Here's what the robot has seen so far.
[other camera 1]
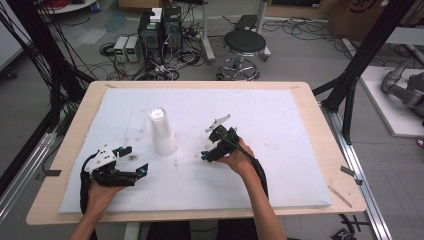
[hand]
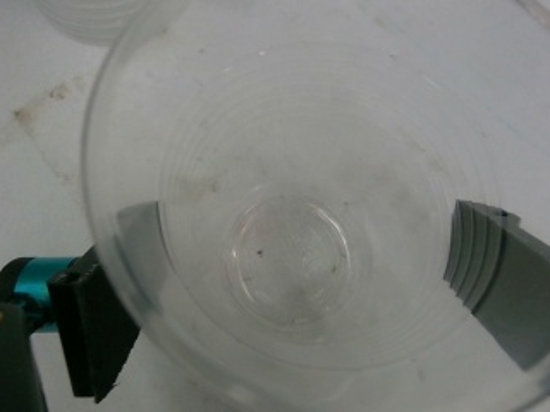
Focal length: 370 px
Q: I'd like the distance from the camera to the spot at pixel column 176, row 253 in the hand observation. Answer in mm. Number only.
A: 128
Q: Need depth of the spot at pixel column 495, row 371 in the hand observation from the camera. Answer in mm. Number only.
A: 128
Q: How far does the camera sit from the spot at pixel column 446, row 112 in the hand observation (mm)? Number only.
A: 159
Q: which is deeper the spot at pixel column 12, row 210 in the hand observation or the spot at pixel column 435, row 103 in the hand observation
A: spot at pixel column 435, row 103 in the hand observation
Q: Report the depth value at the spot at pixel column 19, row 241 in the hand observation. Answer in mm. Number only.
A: 130
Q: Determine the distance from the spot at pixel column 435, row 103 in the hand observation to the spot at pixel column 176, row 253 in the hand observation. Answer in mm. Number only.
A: 123
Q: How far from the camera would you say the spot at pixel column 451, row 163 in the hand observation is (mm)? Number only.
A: 152
